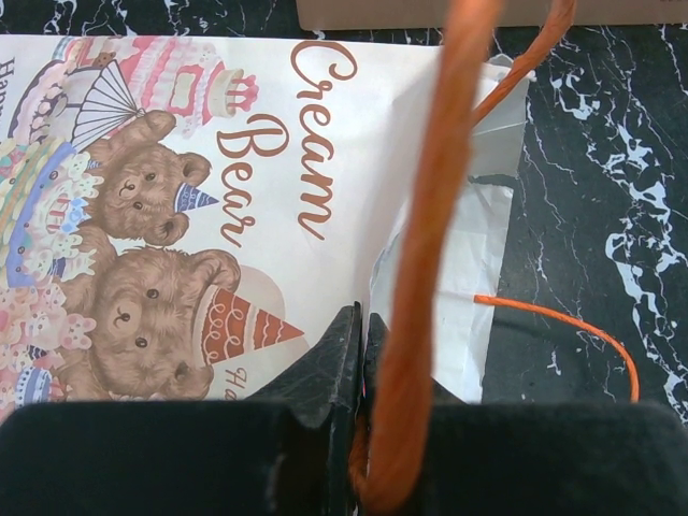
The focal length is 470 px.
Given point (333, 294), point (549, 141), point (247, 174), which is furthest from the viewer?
point (549, 141)

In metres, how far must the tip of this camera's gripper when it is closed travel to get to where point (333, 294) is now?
0.14

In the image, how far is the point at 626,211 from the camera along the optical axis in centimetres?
32.8

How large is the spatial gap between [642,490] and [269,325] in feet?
0.87

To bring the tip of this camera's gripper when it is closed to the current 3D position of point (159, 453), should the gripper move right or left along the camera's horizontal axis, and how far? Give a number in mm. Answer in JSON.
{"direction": "left", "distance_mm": 19}

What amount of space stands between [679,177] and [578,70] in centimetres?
11.3

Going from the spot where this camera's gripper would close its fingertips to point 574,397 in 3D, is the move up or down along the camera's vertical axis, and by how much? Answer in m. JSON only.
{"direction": "down", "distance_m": 0.072}

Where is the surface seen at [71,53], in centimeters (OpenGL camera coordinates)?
(-20.5, 15.5, -35.9)

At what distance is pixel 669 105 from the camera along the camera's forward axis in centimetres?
34.9

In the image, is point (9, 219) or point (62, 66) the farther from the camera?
point (62, 66)

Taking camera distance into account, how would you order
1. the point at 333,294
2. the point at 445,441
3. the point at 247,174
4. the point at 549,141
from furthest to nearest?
the point at 549,141 > the point at 247,174 > the point at 333,294 > the point at 445,441

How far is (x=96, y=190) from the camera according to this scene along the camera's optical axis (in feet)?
1.04

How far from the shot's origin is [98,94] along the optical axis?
345 mm

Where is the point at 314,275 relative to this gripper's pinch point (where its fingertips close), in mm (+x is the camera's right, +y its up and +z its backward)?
(-24, 9, -143)

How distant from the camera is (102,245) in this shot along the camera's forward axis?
305mm

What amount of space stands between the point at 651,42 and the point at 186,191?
0.38 m

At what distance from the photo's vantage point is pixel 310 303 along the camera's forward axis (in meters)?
0.29

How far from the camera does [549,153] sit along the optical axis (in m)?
0.34

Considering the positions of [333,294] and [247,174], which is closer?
[333,294]

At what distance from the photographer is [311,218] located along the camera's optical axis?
0.992 feet

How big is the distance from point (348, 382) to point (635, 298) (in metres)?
0.30

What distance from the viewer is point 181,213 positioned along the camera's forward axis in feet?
1.01

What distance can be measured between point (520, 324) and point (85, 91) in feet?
1.16

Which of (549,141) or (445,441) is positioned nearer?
(445,441)

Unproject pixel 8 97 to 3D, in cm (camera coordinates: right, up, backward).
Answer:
(-24.6, 11.8, -35.1)

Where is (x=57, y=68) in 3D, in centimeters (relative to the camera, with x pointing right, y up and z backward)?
(-21.3, 14.2, -35.6)

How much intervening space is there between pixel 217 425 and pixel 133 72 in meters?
0.38
